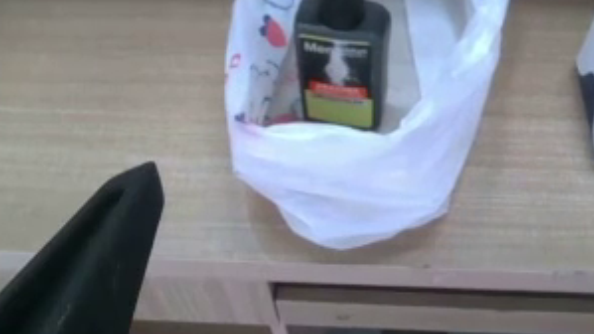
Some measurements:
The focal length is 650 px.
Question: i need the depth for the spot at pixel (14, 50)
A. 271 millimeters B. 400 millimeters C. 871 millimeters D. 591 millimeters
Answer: D. 591 millimeters

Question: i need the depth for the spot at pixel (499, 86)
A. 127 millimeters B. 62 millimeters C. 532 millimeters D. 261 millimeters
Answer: C. 532 millimeters

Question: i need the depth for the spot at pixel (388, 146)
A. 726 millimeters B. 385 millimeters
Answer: B. 385 millimeters

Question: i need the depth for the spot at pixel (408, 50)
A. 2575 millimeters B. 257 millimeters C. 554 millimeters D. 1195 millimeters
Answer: C. 554 millimeters

